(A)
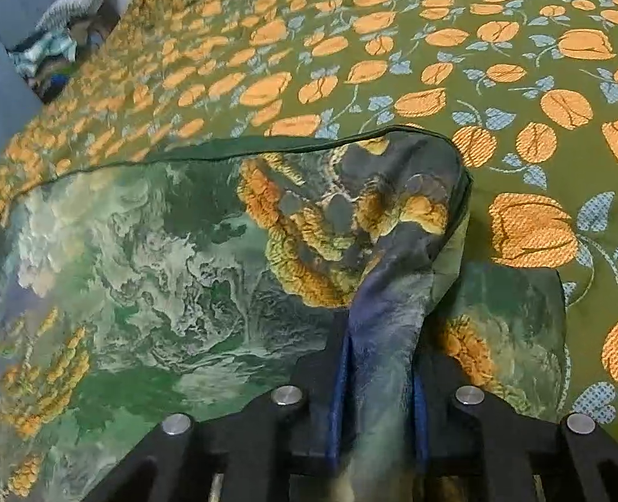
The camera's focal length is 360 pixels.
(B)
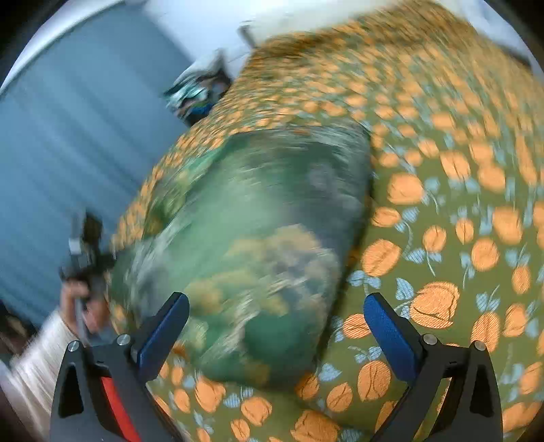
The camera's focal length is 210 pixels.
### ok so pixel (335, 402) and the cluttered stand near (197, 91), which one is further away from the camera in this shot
The cluttered stand near (197, 91)

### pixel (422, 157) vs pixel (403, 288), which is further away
Pixel (422, 157)

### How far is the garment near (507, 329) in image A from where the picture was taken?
Around 100 millimetres

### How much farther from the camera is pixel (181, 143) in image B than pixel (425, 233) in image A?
868 millimetres

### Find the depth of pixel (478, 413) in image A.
Around 66 millimetres

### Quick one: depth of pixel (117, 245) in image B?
Around 724 millimetres

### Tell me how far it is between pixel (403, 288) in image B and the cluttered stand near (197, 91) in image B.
Around 2196 millimetres

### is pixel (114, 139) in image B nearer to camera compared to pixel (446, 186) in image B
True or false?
False

